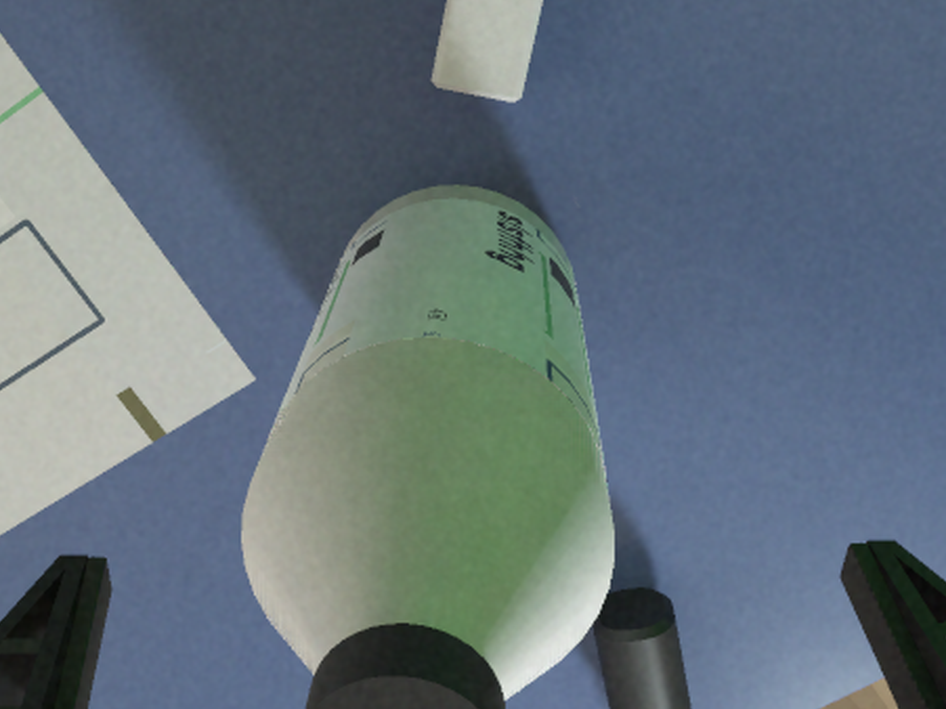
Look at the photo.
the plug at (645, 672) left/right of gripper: right
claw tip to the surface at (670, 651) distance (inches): 10.9
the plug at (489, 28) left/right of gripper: right
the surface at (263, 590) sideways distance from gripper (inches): left by 1.1
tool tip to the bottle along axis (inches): 2.8
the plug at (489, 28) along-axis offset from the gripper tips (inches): 8.9
